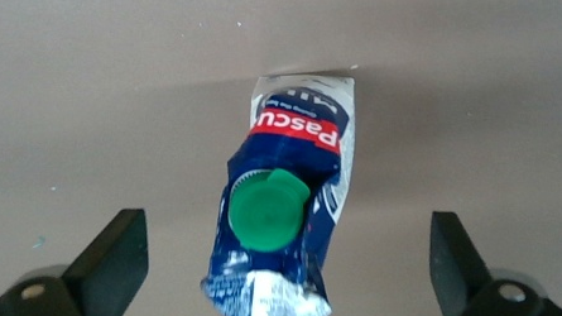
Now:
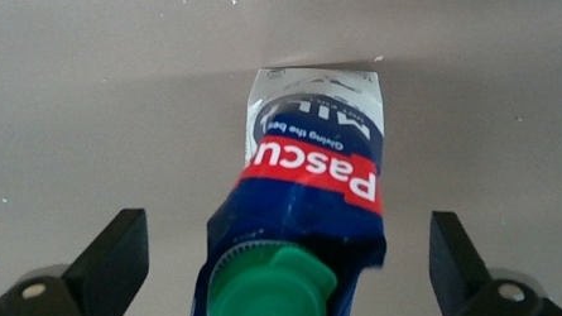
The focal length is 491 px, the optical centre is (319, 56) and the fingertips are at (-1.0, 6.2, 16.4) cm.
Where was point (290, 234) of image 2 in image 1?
[280, 165]
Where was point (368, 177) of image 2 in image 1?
[331, 132]
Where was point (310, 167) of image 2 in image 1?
[293, 126]
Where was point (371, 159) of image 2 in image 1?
[335, 124]
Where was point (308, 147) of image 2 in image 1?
[292, 115]
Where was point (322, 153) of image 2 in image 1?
[301, 118]
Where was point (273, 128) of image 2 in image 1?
[269, 104]
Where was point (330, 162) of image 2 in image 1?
[306, 123]
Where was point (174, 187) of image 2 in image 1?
[191, 173]
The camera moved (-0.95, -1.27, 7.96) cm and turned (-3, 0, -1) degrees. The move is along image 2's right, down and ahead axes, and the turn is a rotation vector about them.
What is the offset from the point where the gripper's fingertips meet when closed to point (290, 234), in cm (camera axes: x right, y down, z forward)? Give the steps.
In image 1: (280, 165)
Lens distortion: small
With the camera's turn undone = (280, 165) rotated by (3, 0, 1) degrees = (279, 138)
Disparity in y = 138 - 234 = -96 px
Pixels from centre = 138 - 56 = 82 px
Depth = (focal length * move down - pixels from centre * move ahead) / disparity = (491 * (-1.27) - 82 * 7.96) / (-96) = (-623.57 - 652.72) / (-96) = -1276.29 / (-96) = 13.3 cm
Right of the camera = (x - centre x) * depth / focal length = (290 - 319) * 13.3 / 491 = -0.8 cm
Down from the camera = (y - centre y) * depth / focal length = (234 - 56) * 13.3 / 491 = 4.8 cm
From the fingertips = (right, down, depth) - fingertips = (-0.8, 4.8, 13.3) - (-1.0, 6.2, 16.4) = (0.2, -1.4, -3.1) cm
Between the fingers? maybe
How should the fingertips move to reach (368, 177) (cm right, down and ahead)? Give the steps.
In image 1: (331, 132)
Lens distortion: small
With the camera's turn undone = (331, 132) rotated by (3, 0, 1) degrees = (330, 106)
Disparity in y = 106 - 177 = -71 px
Pixels from centre = 106 - 56 = 50 px
Depth = (focal length * move down - pixels from centre * move ahead) / disparity = (491 * (-1.27) - 50 * 7.96) / (-71) = (-623.57 - 398) / (-71) = -1021.57 / (-71) = 14.4 cm
Right of the camera = (x - centre x) * depth / focal length = (368 - 319) * 14.4 / 491 = 1.4 cm
Down from the camera = (y - centre y) * depth / focal length = (177 - 56) * 14.4 / 491 = 3.5 cm
From the fingertips = (right, down, depth) - fingertips = (1.4, 3.5, 14.4) - (-1.0, 6.2, 16.4) = (2.4, -2.7, -2.0) cm
Between the fingers? no
